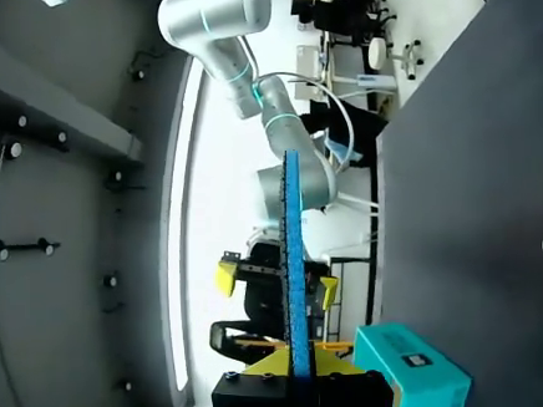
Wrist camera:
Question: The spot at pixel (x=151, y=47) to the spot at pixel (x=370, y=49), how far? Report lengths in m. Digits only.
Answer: 3.17

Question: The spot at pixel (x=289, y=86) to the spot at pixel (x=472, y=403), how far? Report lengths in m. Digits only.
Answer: 3.65

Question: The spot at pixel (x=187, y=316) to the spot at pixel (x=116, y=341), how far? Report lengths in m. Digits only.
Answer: 1.09

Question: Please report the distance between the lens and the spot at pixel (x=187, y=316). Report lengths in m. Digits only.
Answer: 3.23

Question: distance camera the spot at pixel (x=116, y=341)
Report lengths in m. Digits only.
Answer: 2.63

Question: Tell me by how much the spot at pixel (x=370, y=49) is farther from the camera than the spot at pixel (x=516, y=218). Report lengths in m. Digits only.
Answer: 1.84

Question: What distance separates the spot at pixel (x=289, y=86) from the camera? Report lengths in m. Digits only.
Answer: 3.34

